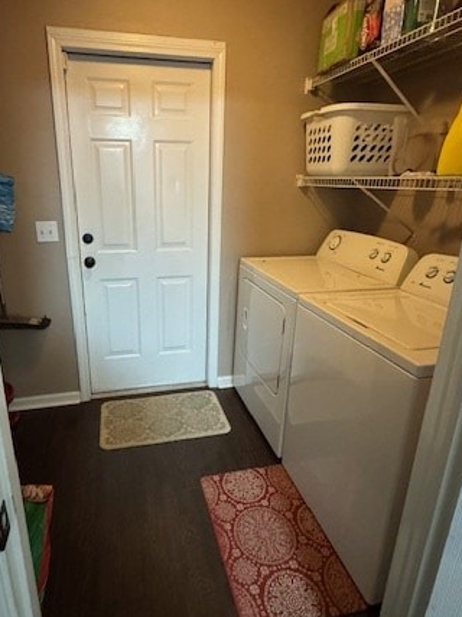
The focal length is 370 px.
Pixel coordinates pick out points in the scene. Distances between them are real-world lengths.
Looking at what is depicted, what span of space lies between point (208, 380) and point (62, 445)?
105cm

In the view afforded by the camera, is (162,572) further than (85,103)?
No

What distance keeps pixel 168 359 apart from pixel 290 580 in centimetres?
146

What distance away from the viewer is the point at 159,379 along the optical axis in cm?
263

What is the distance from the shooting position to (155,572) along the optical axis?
4.78 ft

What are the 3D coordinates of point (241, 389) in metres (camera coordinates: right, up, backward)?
(0.06, -0.53, -2.54)

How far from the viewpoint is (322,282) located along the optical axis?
1939mm

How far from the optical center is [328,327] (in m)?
1.52

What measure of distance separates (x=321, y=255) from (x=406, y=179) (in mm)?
821

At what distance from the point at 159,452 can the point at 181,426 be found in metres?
0.25

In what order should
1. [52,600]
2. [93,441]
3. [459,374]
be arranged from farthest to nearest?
[93,441]
[52,600]
[459,374]

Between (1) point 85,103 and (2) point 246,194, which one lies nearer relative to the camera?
(1) point 85,103

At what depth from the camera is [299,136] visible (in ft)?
7.78

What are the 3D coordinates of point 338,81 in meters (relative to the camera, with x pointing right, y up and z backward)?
(0.63, 1.37, -2.28)

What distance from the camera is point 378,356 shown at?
1267 millimetres

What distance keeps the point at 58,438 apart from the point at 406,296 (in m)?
2.00

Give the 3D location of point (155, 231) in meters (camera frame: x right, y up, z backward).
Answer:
(-0.49, 0.49, -2.30)

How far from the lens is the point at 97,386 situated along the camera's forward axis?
249cm

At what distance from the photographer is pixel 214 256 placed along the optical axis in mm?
2421

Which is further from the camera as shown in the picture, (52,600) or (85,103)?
(85,103)

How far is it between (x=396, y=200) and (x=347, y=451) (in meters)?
1.52

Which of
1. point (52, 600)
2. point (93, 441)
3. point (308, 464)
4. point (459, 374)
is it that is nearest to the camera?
point (459, 374)

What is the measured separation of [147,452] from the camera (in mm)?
2065
